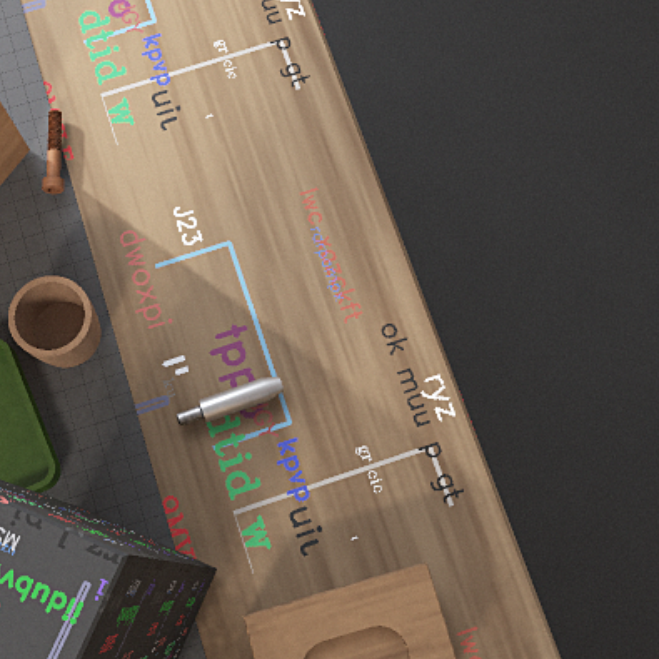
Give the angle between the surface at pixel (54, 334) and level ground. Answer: Approx. 0 deg
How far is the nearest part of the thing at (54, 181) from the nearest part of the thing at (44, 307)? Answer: Approx. 0.05 metres
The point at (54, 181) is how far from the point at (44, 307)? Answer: Approx. 0.06 metres
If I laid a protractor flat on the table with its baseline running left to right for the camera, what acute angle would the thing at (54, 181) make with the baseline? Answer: Approx. 88 deg
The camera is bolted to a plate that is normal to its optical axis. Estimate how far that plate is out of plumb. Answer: Approx. 76 deg
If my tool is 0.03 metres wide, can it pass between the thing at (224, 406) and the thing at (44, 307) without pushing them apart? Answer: Yes
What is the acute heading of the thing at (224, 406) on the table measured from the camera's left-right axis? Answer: Approx. 20 deg
